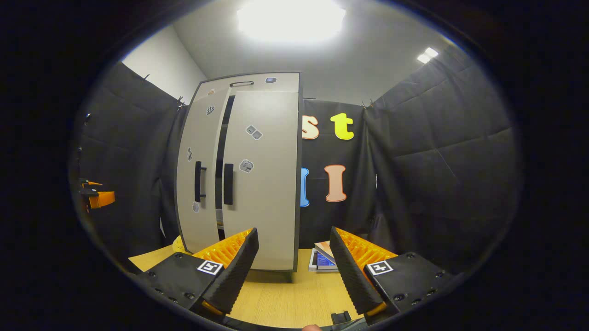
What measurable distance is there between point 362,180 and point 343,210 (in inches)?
12.13

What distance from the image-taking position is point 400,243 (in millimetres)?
671

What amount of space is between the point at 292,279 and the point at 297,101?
897mm

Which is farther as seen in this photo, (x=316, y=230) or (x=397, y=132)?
(x=316, y=230)

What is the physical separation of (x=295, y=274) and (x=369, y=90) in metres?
1.826

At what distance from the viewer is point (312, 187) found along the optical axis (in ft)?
3.445

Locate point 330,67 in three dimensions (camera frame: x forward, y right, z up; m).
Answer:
(1.118, 0.352, 1.161)

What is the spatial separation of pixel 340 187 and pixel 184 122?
3.596 feet

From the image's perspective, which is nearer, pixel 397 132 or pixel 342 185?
pixel 397 132

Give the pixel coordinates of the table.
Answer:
(285, 299)

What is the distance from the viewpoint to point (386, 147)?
0.885 metres

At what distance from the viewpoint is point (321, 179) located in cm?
106.5

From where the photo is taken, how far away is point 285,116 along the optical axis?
495 millimetres

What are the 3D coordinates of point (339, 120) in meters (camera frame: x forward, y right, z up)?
(1.152, 0.373, 0.474)

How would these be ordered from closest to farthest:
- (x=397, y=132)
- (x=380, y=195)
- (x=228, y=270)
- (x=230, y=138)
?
(x=228, y=270) < (x=230, y=138) < (x=397, y=132) < (x=380, y=195)

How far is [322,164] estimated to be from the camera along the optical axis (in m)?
1.080

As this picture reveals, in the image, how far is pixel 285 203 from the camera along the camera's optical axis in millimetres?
476

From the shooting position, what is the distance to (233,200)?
0.438 meters
